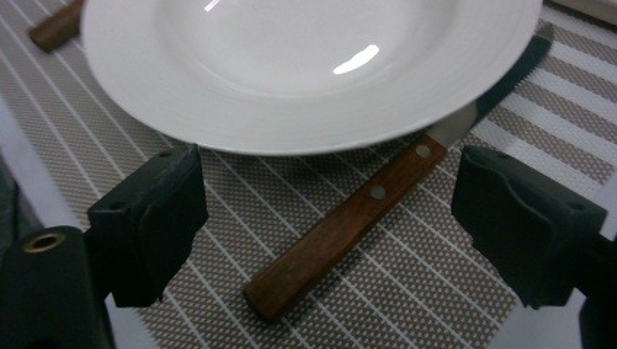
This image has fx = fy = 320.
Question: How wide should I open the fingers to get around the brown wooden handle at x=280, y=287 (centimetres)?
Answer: 1.5 cm.

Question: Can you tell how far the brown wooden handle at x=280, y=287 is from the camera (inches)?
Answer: 4.5 in.

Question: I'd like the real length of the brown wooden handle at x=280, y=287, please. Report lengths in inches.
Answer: 3.9 in.

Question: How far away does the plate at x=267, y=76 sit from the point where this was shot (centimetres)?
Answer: 15.9 cm.

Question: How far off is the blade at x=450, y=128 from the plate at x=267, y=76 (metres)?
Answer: 0.092 m.

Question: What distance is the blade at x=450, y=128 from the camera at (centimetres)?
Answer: 14.4 cm.

